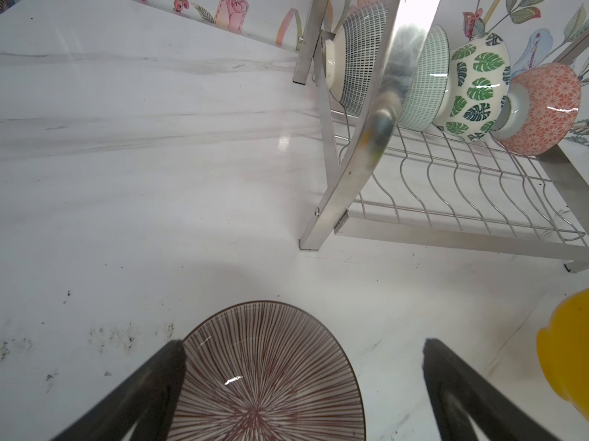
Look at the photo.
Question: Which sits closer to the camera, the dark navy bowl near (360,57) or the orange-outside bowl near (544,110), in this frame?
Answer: The dark navy bowl.

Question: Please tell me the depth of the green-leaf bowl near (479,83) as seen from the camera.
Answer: 27.2 cm.

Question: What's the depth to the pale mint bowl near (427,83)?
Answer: 26.3 cm.

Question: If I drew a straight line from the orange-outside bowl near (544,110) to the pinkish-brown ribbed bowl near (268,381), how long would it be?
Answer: 43.2 cm.

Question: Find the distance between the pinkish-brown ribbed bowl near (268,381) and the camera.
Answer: 17.7 cm.

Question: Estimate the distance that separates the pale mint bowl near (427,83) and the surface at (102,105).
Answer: 35.3 cm.

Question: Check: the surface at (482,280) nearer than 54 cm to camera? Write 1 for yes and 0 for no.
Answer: 1

